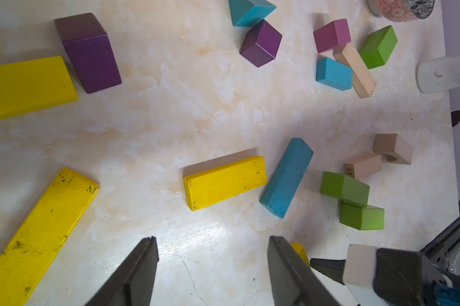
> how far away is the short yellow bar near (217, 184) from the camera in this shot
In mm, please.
198 millimeters
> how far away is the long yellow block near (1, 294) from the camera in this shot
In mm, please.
130 millimeters
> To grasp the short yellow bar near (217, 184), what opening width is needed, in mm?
31 millimeters
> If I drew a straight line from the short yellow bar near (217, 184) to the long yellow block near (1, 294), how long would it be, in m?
0.166 meters
